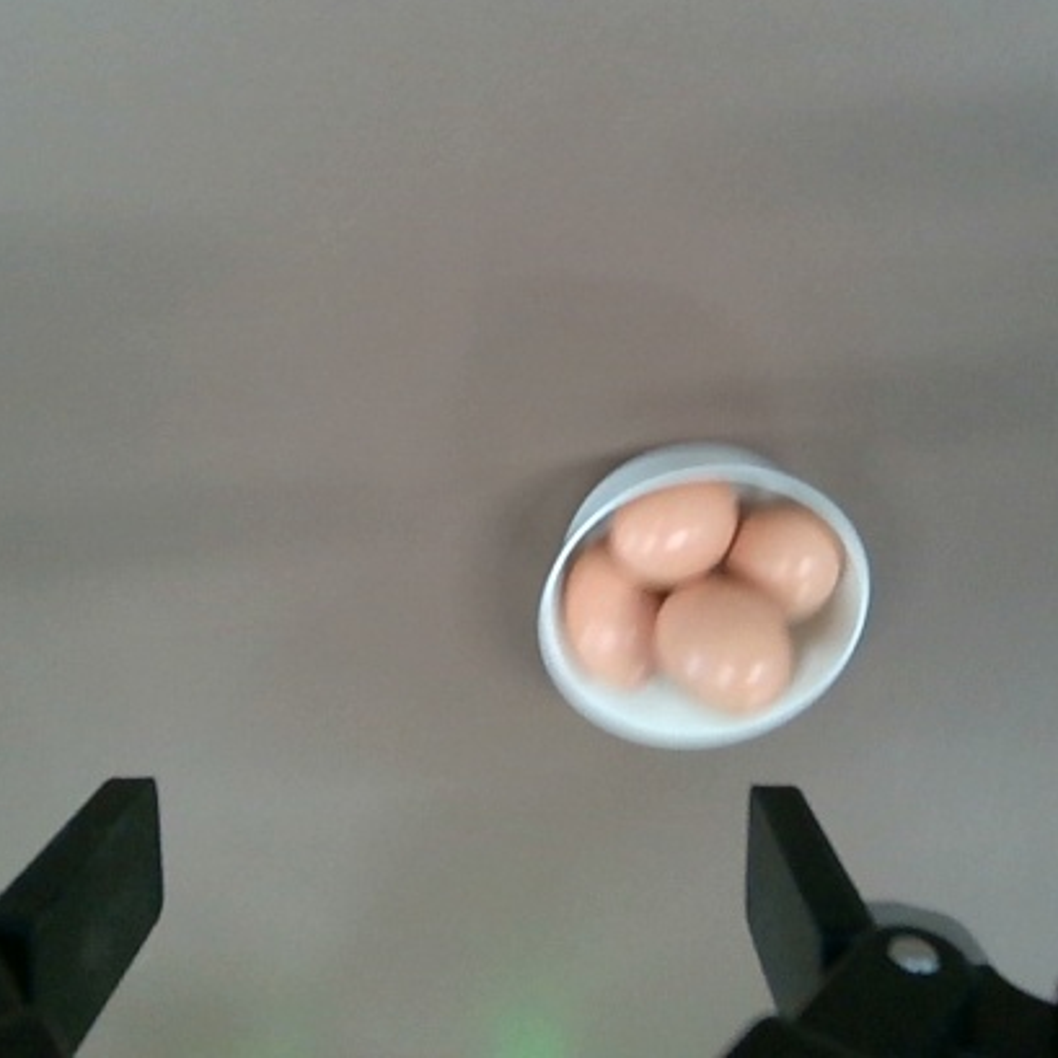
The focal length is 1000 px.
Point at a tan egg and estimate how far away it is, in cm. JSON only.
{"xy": [720, 632], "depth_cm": 34.4}
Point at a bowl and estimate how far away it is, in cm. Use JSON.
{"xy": [653, 715], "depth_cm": 39.1}
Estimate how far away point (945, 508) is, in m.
0.401
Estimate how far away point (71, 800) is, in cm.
45.4
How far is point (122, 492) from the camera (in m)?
0.390
